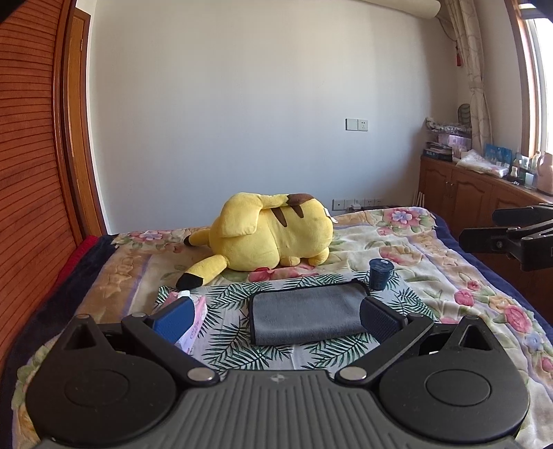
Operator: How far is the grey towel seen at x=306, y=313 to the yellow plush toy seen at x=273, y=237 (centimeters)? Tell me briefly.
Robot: approx 26.6 cm
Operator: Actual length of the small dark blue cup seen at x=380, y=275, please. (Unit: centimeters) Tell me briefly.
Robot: Maybe 8.2 cm.
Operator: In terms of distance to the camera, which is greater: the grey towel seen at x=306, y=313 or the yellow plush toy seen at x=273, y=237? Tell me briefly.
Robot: Looks like the yellow plush toy.
